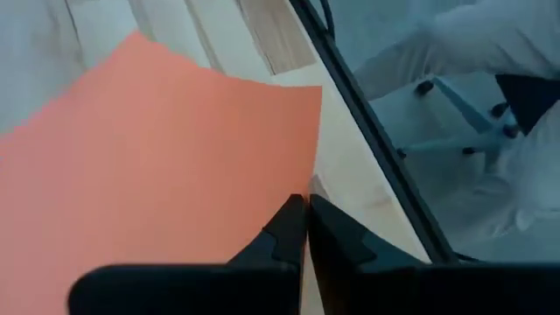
Taking depth into account, what's the distance between point <207, 251> and point <213, 54>? Answer in centimetres. Say it as you would aloud.
Eighteen centimetres
Let me know the depth of point <283, 212>. Answer in centimetres. Say it as you would aloud.
Nine centimetres
Point <26, 94> is less than 10 centimetres from camera, true?
Nope
Relative to the camera, is point <213, 54> nearer than point <207, 251>?
Nope
Camera distance of point <142, 241>? Answer in centimetres. Say it as you would aloud.
Seventeen centimetres
Kindly provide the distance between point <142, 241> and point <161, 139>. Answer in centimetres. Say it as you would aloud.
Seven centimetres
Along the viewing direction, how far away is point <193, 159>? Answer in centimetres. Say it as you would aloud.
Nineteen centimetres
